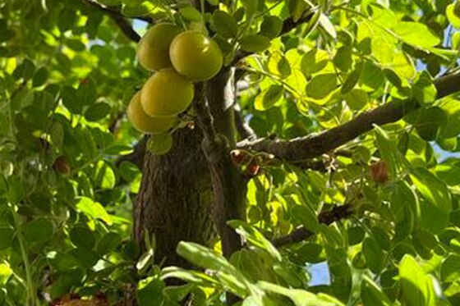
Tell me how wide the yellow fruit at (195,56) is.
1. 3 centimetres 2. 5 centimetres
1.
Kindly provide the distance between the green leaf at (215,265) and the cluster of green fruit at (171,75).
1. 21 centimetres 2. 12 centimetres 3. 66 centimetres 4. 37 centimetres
1.
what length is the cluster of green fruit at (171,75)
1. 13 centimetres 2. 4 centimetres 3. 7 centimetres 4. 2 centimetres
3.
